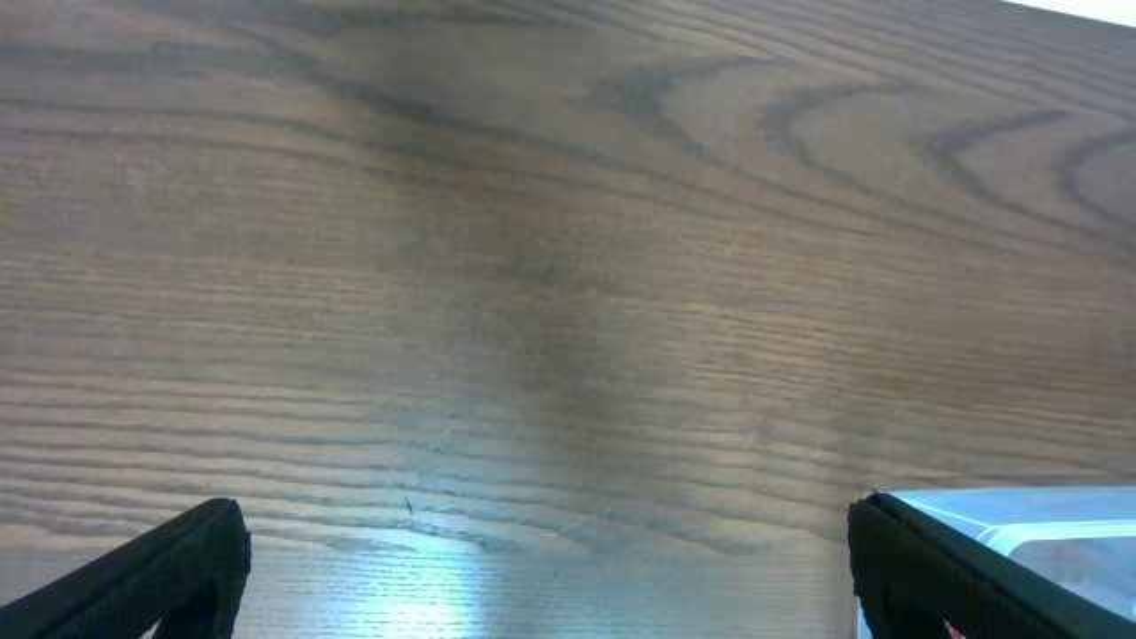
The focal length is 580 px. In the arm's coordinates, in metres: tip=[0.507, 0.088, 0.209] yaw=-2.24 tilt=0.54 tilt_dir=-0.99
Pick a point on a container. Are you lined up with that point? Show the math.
Container: pixel (1048, 522)
Where the gripper would land: (495, 403)
Offset right in the picture ≈ 0.356 m
Offset up in the picture ≈ -0.079 m
Picture right, in the arm's axes = (cos(yaw), sin(yaw)) = (cos(-2.24), sin(-2.24)) = (-0.620, -0.784)
Picture up, in the arm's axes = (-sin(yaw), cos(yaw)) = (0.784, -0.620)
Move = offset right × picture right + offset up × picture up = 0.356 × (-0.620, -0.784) + (-0.079) × (0.784, -0.620) = (-0.283, -0.230) m
New position = tip + move = (0.507, 0.088) + (-0.283, -0.230) = (0.224, -0.142) m
Length of the move = √((-0.283)² + (-0.230)²) = 0.365 m
Lined up (within 0.02 m)? 0.365 ≥ 0.02, so no
